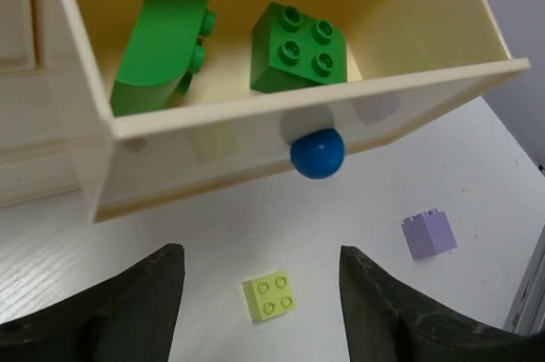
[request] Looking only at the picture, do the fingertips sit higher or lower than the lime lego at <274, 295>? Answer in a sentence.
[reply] The fingertips are higher in the picture.
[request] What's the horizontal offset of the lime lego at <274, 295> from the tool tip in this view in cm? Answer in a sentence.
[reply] In the left-right direction, the lime lego at <274, 295> is displaced from the claw by 0.5 centimeters right.
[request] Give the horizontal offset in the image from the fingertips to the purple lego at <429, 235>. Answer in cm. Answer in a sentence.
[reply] Relative to the jaws, the side-to-side position of the purple lego at <429, 235> is 15.4 centimeters right.
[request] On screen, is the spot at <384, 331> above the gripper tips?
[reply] Nope.
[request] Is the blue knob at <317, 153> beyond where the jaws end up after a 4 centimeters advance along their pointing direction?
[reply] Nope.
